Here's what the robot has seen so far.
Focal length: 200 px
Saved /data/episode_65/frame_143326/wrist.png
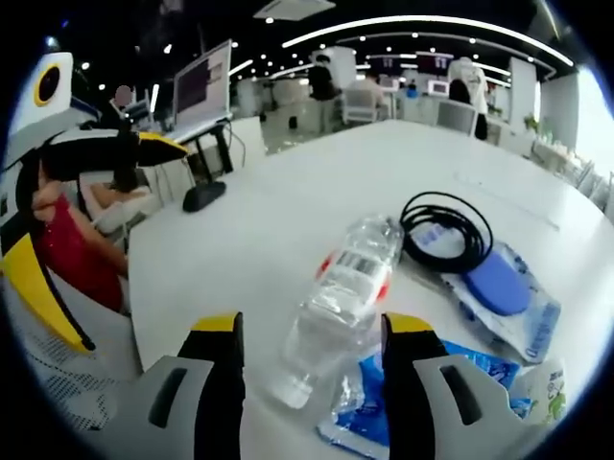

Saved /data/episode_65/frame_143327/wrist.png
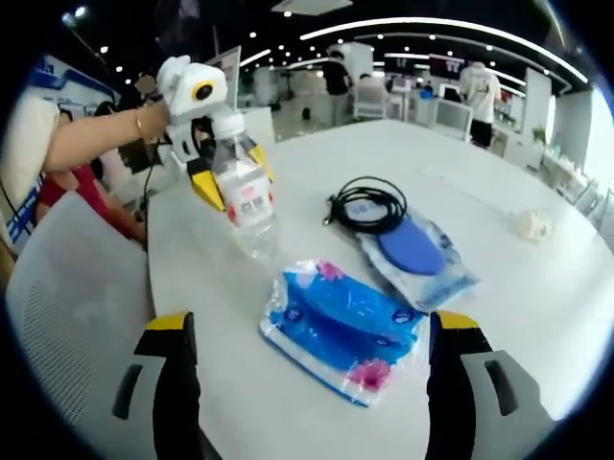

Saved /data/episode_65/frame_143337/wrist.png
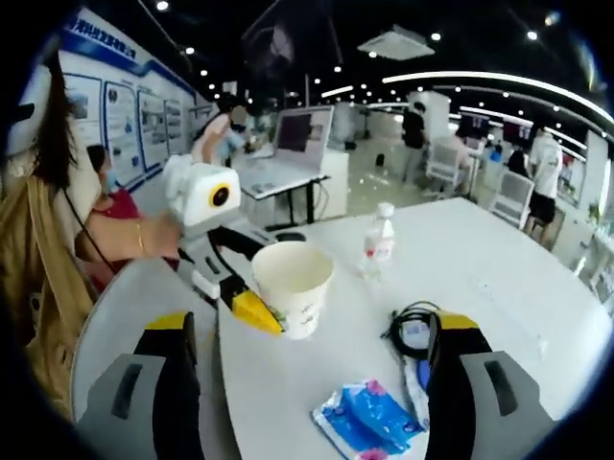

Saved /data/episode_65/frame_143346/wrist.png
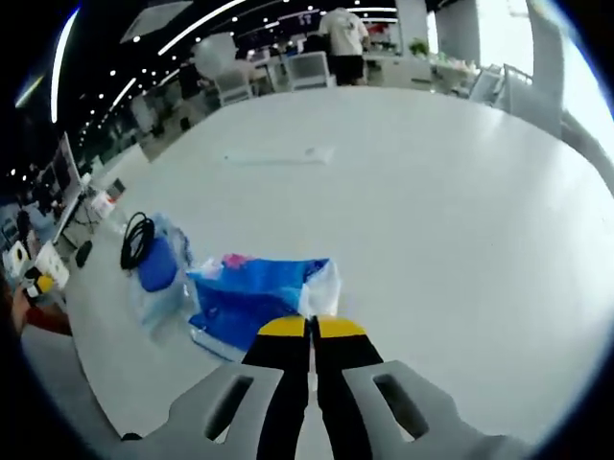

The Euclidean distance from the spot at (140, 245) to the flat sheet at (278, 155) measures 292 mm.
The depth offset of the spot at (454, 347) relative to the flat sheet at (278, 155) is -244 mm.
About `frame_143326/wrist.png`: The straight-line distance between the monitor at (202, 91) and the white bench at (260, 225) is 525 mm.
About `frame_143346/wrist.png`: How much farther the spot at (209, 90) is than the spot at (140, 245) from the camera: 2146 mm.
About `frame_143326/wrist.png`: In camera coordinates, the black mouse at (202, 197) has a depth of 340 mm.
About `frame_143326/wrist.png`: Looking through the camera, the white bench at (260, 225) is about 276 mm away.
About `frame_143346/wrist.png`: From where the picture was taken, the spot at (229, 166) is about 380 mm away.
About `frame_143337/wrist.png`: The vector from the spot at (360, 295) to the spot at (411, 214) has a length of 483 mm.
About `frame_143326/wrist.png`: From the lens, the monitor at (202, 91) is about 458 mm away.
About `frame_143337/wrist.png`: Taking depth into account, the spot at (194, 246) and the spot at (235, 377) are 221 mm apart.
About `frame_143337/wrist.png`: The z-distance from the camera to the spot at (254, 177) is 706 mm.
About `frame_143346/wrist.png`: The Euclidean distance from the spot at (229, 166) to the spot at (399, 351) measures 411 mm.
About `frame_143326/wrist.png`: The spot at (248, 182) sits 406 mm from the camera.
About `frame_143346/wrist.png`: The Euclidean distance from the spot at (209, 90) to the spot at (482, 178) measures 3520 mm.
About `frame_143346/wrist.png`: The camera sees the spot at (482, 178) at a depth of 236 mm.
